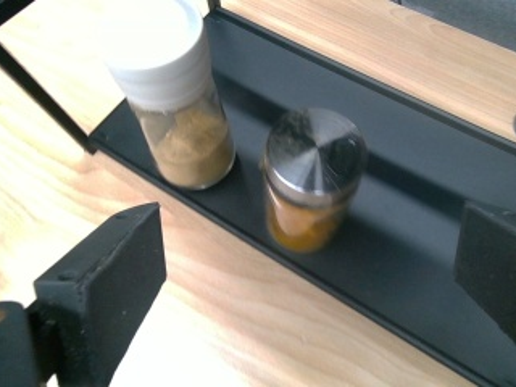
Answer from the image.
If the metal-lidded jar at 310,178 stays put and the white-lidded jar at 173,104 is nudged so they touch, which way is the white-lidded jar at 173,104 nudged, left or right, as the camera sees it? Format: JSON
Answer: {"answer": "right"}
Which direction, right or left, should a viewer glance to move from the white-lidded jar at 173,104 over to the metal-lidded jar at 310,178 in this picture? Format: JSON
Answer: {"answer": "right"}
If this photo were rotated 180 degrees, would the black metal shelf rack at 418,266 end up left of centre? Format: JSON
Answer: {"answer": "yes"}
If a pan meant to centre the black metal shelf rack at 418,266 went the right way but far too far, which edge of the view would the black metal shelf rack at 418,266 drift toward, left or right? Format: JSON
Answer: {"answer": "left"}
